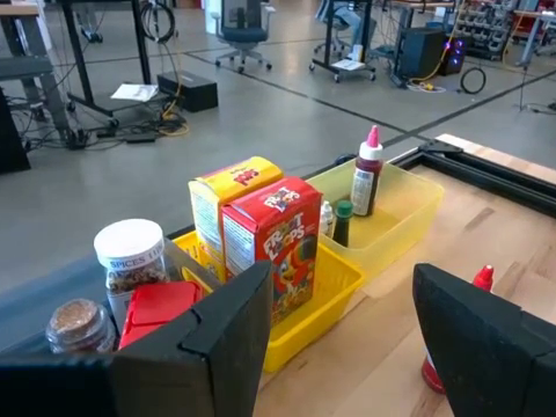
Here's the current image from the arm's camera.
> In this picture, how far from the camera is point (139, 212)?
In camera coordinates, point (139, 212) has a depth of 2.00 metres.
> What depth does the camera see point (305, 136) at?
Along the camera's viewing axis, point (305, 136) is 2.90 metres out.
> Quick one: point (187, 83) nearer the lens than point (433, 330)? Reply YES or NO.
NO
> Figure out whether point (540, 116) or point (458, 324) is nearer the camera.
In the comparison between point (458, 324) and point (540, 116), the closer to the camera is point (458, 324).
> From where this photo was taken, how far away is point (44, 72)?
From the viewpoint of this photo, point (44, 72) is 2.33 metres away.
> Please give distance of point (540, 116) from point (139, 212).
distance from point (540, 116) to point (139, 212) is roughly 3.68 metres
> dist point (458, 324) to point (187, 83)?
The estimated distance from point (187, 83) to point (458, 324) is 3.41 metres.
